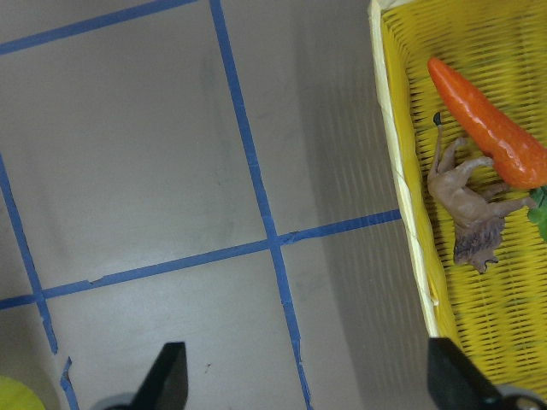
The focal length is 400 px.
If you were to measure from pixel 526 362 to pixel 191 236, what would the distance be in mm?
348

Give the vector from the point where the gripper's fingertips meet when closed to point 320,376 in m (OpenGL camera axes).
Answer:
(0.033, -0.115, -0.239)

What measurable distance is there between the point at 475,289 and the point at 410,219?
0.415 ft

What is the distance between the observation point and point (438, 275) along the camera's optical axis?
1.136ft

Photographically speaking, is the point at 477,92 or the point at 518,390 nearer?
the point at 477,92

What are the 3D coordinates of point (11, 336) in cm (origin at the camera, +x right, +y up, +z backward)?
(-27.4, -13.6, -41.0)

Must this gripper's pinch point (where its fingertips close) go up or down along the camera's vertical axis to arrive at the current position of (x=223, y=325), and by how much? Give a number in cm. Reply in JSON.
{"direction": "down", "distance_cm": 6.2}

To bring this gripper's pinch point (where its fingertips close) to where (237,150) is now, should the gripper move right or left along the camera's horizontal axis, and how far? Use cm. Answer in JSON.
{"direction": "left", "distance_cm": 4.8}

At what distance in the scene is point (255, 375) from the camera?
40.3 centimetres

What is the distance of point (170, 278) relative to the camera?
1.293 ft

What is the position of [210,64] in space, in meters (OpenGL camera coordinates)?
(-0.060, 0.130, -0.367)

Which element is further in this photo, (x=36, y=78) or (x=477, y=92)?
(x=36, y=78)

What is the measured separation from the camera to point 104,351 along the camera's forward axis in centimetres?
40.8

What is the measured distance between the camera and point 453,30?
1.124ft

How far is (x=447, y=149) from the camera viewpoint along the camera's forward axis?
0.352 meters

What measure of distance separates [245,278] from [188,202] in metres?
0.092

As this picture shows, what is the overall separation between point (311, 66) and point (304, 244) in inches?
6.56

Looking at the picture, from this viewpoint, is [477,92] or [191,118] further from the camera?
[191,118]

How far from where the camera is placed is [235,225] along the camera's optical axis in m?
0.384

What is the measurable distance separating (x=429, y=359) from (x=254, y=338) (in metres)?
0.276

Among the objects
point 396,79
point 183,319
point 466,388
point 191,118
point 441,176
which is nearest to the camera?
point 466,388

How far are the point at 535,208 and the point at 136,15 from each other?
0.395 metres

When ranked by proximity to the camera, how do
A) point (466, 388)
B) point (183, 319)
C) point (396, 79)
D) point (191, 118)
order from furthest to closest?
point (183, 319), point (191, 118), point (396, 79), point (466, 388)

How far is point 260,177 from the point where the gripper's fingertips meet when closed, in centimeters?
23.4

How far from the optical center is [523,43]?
0.346 meters

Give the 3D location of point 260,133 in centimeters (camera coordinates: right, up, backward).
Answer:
(-1.4, 6.7, -37.2)

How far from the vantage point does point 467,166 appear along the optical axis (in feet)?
1.100
